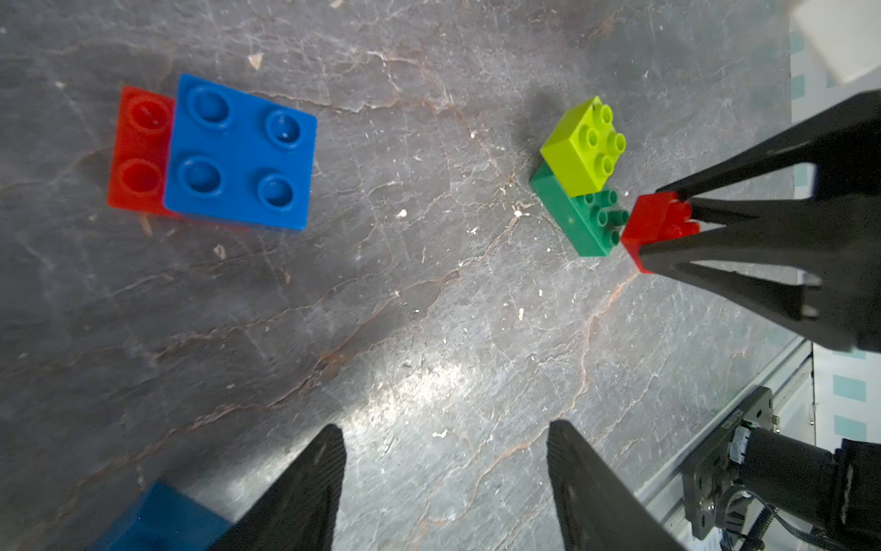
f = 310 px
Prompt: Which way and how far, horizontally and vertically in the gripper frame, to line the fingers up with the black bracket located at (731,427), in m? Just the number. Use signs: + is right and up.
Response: 0.296, -0.192

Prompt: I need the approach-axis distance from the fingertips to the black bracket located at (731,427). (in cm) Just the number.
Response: 14.9

